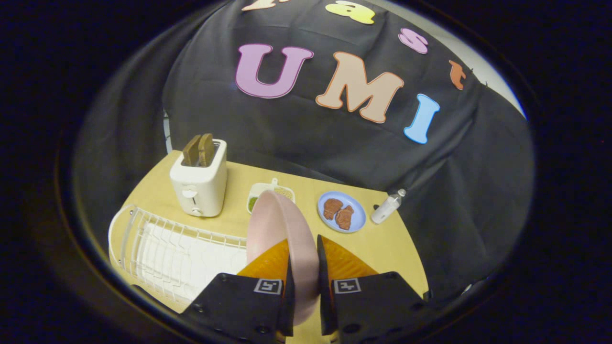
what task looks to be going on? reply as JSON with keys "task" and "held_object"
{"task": "moving a dish over the table", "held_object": "pink dish"}
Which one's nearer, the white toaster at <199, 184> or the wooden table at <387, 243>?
It looks like the white toaster is nearer.
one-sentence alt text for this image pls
Fisheye view of a gripper holding a pink dish over a table with a toaster, a plate of food and a white rack.
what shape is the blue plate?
round
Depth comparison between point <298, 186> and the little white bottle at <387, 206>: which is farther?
That's point <298, 186>.
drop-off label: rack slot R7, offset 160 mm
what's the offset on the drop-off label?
160 mm
